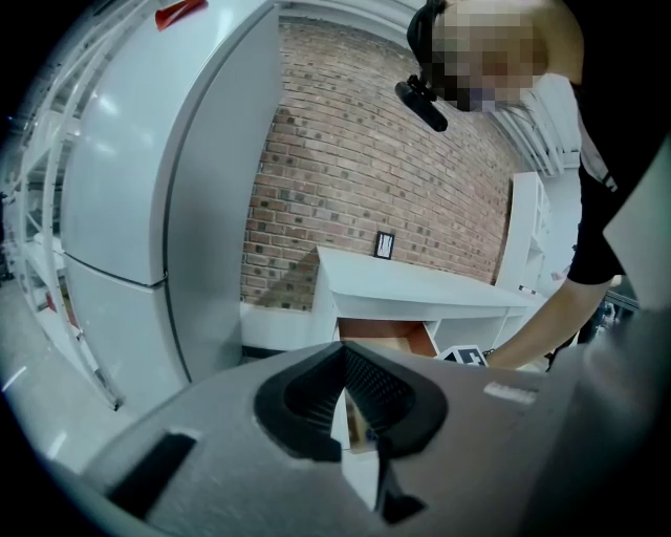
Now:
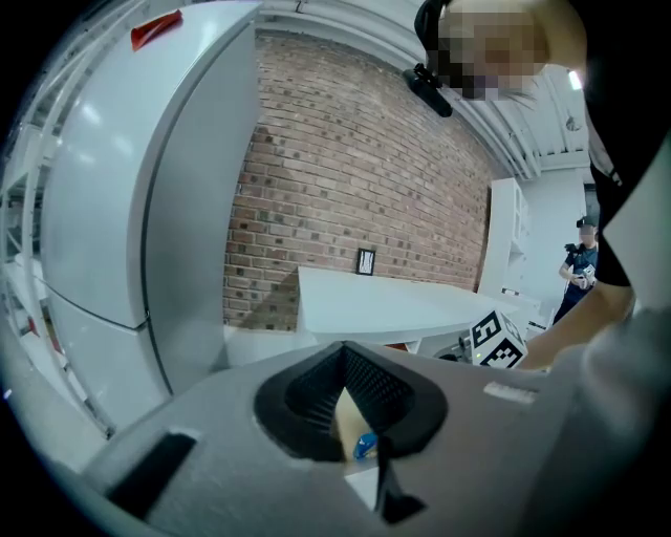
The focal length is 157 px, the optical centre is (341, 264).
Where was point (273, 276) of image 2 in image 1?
[291, 255]
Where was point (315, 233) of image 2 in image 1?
[334, 213]
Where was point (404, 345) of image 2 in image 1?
[422, 325]
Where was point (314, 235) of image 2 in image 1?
[333, 215]
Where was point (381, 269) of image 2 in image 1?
[399, 253]
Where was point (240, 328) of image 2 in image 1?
[256, 306]
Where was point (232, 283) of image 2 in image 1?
[250, 260]
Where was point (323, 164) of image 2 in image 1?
[344, 145]
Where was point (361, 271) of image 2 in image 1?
[379, 254]
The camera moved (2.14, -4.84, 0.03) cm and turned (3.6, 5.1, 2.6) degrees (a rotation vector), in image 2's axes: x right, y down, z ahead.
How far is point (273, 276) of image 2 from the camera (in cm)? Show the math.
In image 1: (291, 255)
Lens distortion: small
Without the rotation = (291, 255) rotated by (-3.6, -5.1, -2.6) degrees = (275, 267)
Shift in y = 267 - 276 = -9 px, too small to triangulate
Depth: about 78.9 cm
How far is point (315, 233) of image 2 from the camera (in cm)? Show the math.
In image 1: (334, 213)
Lens distortion: small
Without the rotation = (334, 213) rotated by (-3.6, -5.1, -2.6) degrees = (318, 224)
Shift in y = 224 - 233 = -9 px, too small to triangulate
Depth: about 82.3 cm
